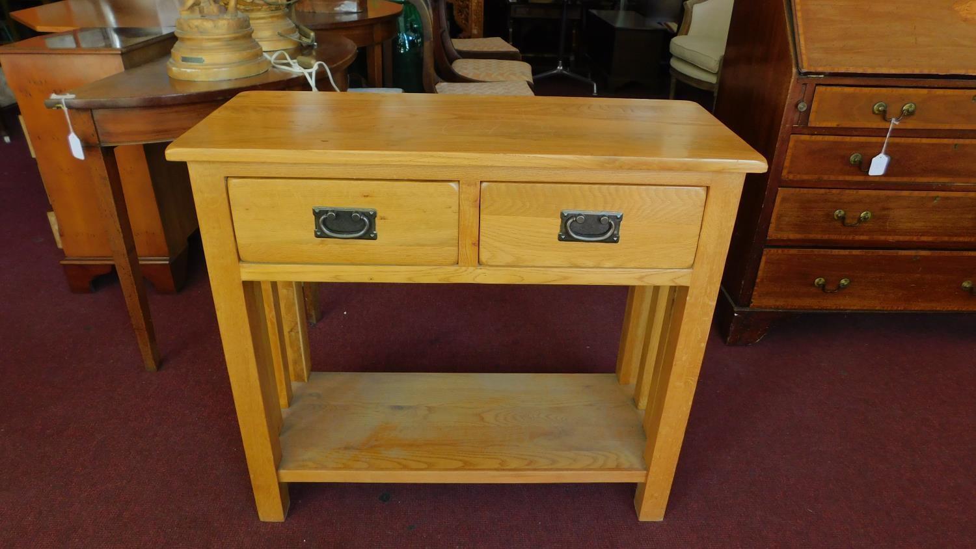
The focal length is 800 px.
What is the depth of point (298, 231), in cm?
122.8
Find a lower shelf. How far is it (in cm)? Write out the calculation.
Pixel: (462, 428)
Edge pixels: (281, 431), (641, 431)
Size in pixels = 641 - 281 = 360 px
Actual size ≈ 70.1 cm
Distance = focal length · actual size / size in pixels = 800 · 70.1 / 360 = 155.8 cm
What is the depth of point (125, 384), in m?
1.815
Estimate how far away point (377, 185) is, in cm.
120.2
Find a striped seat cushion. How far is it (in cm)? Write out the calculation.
Pixel: (485, 88)
Edge pixels: (436, 88), (531, 89)
Size in pixels = √((531 - 436)² + (89 - 88)²) = 95 px
Actual size ≈ 32.6 cm
Distance = focal length · actual size / size in pixels = 800 · 32.6 / 95 = 274.5 cm
